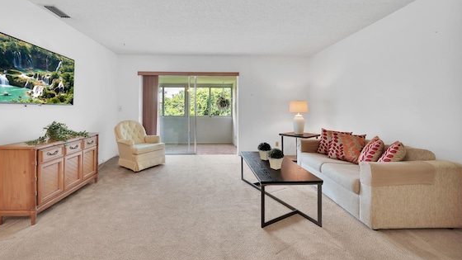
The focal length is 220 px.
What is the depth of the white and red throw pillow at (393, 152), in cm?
252.4
